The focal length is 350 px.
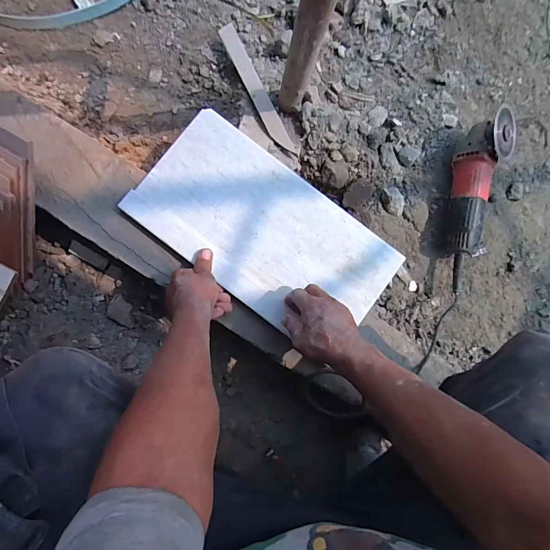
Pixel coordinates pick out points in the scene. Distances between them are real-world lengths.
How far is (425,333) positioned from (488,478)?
0.421 m

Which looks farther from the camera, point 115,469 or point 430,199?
point 430,199

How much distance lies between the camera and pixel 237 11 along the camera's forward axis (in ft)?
2.265

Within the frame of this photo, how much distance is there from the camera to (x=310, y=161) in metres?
0.644

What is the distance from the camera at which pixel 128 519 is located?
20.9 centimetres

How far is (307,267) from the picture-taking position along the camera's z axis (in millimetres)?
538

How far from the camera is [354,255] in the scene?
1.788 ft

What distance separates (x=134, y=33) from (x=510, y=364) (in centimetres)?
82.7

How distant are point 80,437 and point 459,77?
90.3 centimetres

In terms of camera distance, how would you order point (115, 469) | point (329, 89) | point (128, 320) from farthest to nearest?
point (329, 89)
point (128, 320)
point (115, 469)

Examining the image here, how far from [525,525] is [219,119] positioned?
0.575 m

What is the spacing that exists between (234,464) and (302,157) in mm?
565

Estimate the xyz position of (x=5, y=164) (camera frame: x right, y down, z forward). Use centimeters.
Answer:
(-36.6, -15.0, 46.7)

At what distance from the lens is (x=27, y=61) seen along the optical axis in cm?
65.4

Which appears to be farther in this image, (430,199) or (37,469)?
(430,199)

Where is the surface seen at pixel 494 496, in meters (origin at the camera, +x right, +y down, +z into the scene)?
(0.160, 0.162, 0.255)

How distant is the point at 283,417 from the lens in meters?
0.634

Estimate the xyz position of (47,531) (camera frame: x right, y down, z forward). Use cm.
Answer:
(-17.2, 19.3, 26.1)

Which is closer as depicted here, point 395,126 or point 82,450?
point 82,450

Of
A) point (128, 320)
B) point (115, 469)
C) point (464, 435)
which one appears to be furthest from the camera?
point (128, 320)

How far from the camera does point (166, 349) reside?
0.355 m

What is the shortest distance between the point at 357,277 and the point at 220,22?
0.578 meters

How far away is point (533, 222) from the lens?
28.07 inches
